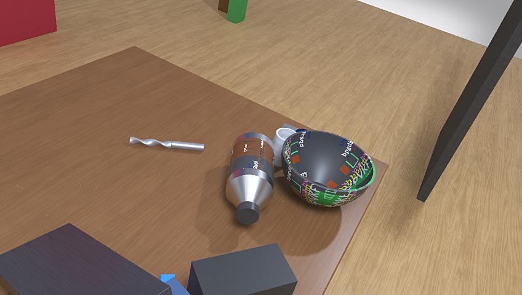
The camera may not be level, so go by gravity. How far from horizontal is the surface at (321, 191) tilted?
85°

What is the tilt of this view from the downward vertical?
54°

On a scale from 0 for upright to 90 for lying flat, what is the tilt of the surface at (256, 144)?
89°

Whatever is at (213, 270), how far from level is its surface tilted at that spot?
0°

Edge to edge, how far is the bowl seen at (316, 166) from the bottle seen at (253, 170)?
1.1 centimeters

